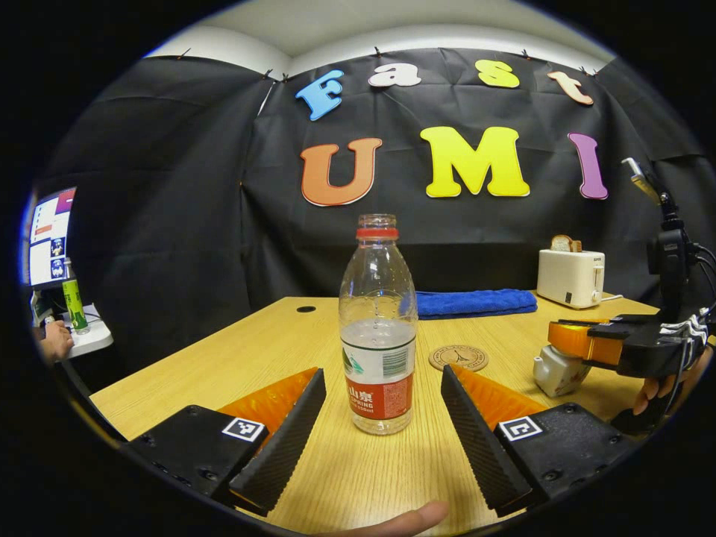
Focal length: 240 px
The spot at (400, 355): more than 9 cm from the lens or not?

Yep

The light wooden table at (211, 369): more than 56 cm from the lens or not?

Nope

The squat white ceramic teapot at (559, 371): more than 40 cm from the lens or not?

Nope

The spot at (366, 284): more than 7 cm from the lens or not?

Yep

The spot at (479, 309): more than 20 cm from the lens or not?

Yep

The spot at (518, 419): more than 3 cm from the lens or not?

Yep

